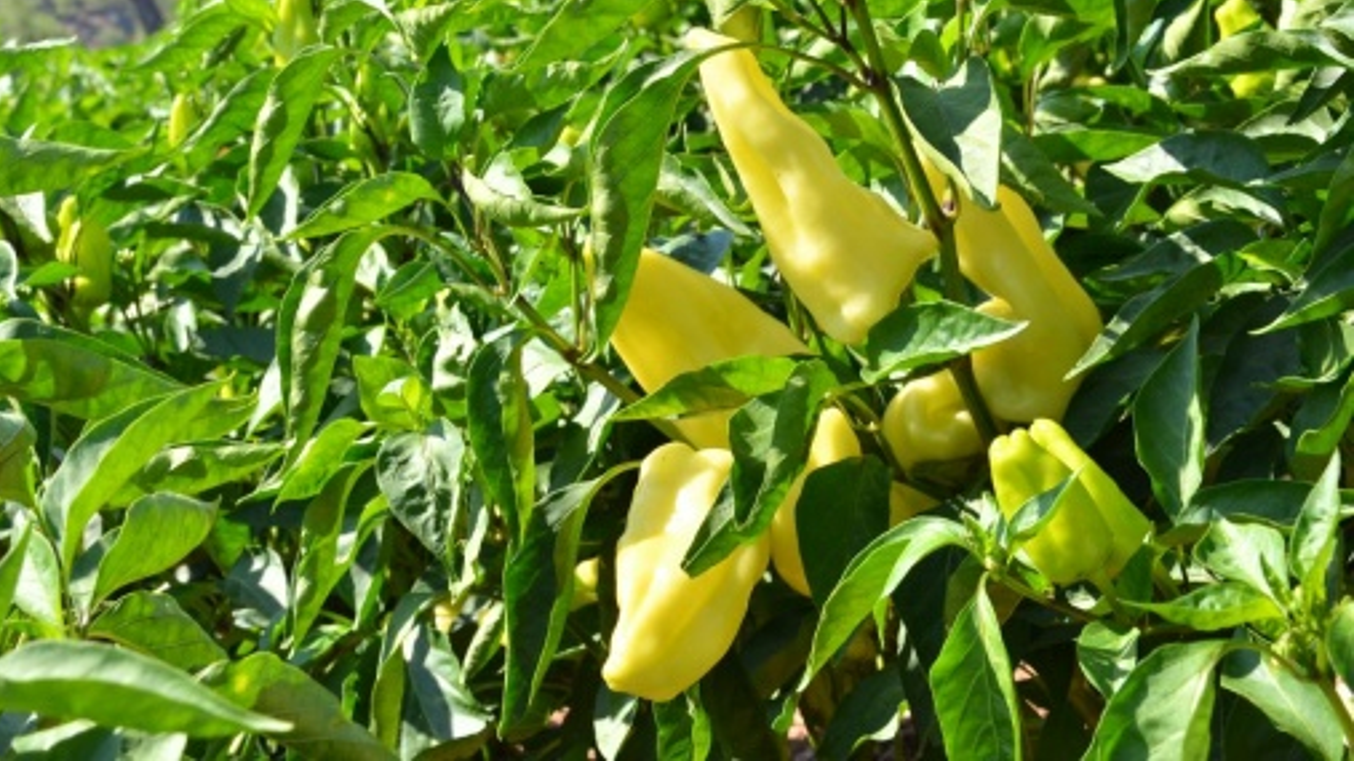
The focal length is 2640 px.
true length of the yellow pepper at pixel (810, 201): 12.8 cm
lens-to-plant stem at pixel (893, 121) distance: 96.0 cm
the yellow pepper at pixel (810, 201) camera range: 98.9 cm
